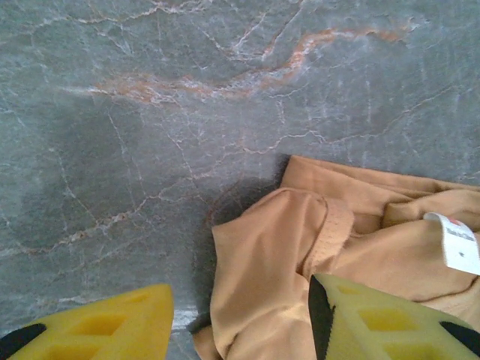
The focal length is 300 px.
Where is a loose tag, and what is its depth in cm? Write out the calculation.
Position in the image: (459, 241)
Opposite edges: (444, 216), (471, 273)
Apparent size = √((471 − 444)² + (273 − 216)²) = 63 px
Real size ≈ 3.2 cm
Depth = focal length × real size ÷ apparent size = 300 × 3.2 ÷ 63 = 15.2 cm
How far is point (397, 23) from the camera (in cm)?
15.9
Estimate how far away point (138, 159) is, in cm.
11.5
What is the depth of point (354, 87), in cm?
15.4
